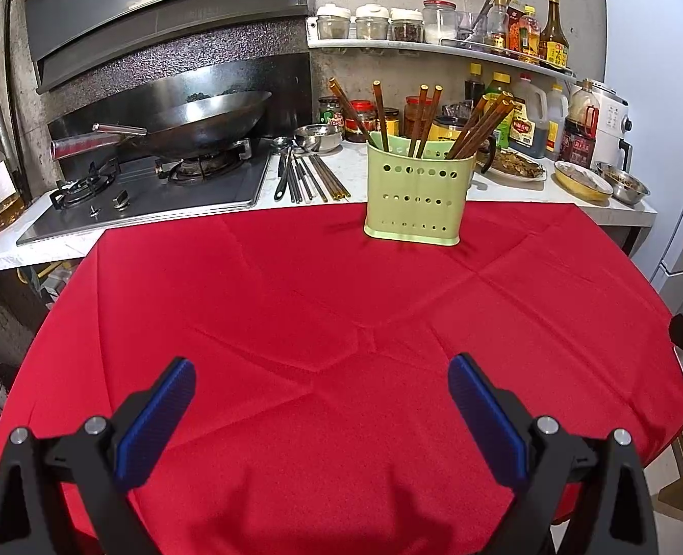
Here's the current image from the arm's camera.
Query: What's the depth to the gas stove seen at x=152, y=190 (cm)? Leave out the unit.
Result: 60.0
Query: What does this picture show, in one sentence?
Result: A kitchen with a wok on a stove, a counter of bottles and jars, and a red cloth in front holding a green container of chopsticks, seen between two gripper fingers.
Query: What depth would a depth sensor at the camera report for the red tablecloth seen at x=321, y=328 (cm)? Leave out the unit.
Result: 32.4
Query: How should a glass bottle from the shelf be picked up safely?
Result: Gently but firmly, keeping it upright
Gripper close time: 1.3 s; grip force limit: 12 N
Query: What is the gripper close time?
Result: 1.3 s
